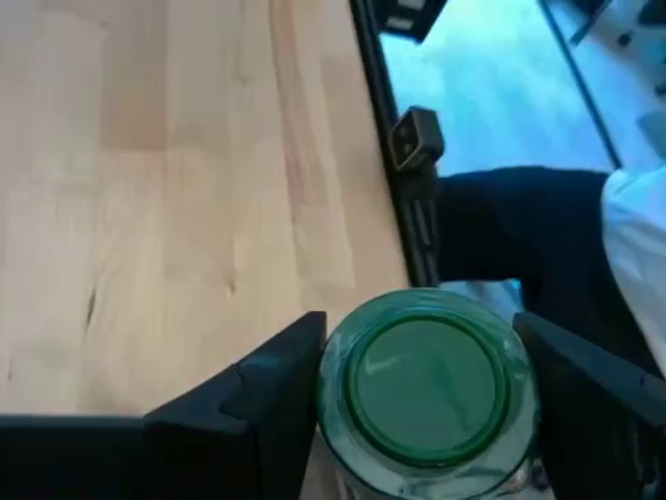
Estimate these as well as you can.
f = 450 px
What is the distance between the camera and the green-lidded jar (cm)? Round it. Number only.
8
